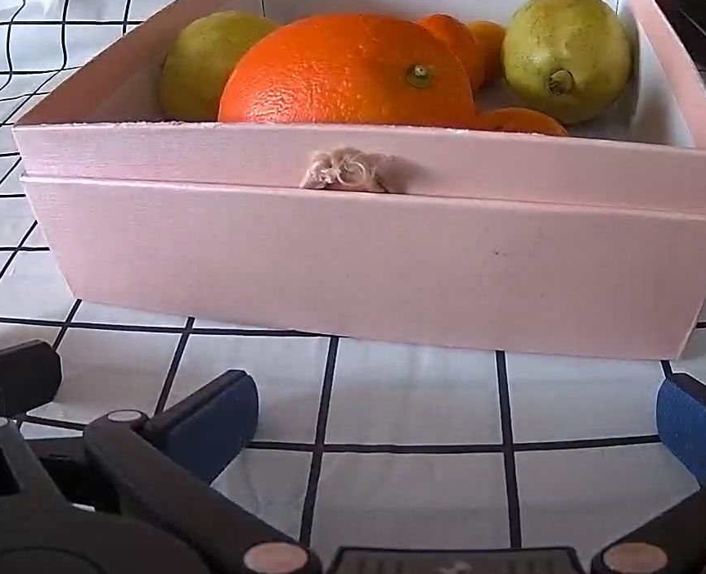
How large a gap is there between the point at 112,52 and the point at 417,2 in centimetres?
16.5

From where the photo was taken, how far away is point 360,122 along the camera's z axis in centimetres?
14.5

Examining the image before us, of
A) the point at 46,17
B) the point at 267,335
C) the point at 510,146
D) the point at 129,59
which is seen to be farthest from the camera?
the point at 46,17

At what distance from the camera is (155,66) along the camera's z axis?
0.723ft

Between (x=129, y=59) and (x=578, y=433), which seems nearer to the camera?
(x=578, y=433)

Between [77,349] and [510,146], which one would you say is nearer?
[510,146]

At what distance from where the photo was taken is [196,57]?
20.9 cm

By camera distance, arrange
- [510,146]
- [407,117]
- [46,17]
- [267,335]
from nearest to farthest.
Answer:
[510,146] < [407,117] < [267,335] < [46,17]

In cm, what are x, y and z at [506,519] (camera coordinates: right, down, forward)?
(3.4, 5.5, 13.2)

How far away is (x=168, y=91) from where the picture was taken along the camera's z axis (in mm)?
216

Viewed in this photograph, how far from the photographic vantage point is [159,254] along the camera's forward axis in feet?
0.579

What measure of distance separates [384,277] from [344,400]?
35 mm

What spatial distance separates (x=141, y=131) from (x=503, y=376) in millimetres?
117

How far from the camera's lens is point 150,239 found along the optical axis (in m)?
0.173

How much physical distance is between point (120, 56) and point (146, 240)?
0.078 metres

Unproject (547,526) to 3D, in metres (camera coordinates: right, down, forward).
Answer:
(0.043, 0.057, 0.128)

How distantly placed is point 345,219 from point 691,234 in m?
0.084

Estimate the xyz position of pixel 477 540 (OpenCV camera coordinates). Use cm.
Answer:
(2.6, 5.8, 12.9)

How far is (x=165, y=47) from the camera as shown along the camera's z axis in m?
0.226

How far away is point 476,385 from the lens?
16.1 centimetres

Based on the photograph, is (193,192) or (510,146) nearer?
(510,146)

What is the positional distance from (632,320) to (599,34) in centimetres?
13.2

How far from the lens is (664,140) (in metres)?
0.174
